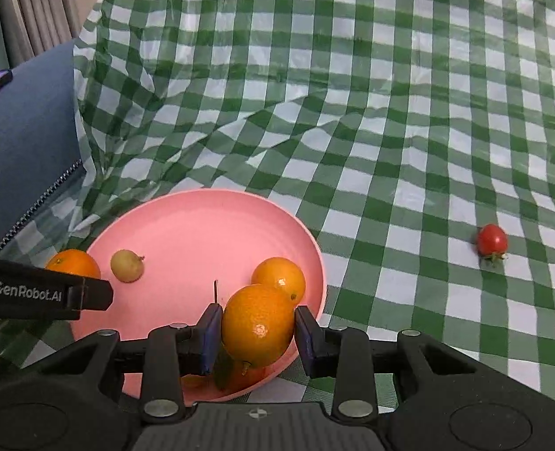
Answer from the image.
Question: Pixel (43, 333) is how far from the camera?
[a] 217 millimetres [b] 141 millimetres
Answer: a

Question: How far into the scene is pixel (379, 263), counting from the camera?
[a] 276 millimetres [b] 409 millimetres
Answer: a

Question: Please tell me whether the orange at (258, 321) or pixel (174, 235) is farther from the camera.
[a] pixel (174, 235) [b] the orange at (258, 321)
Answer: a

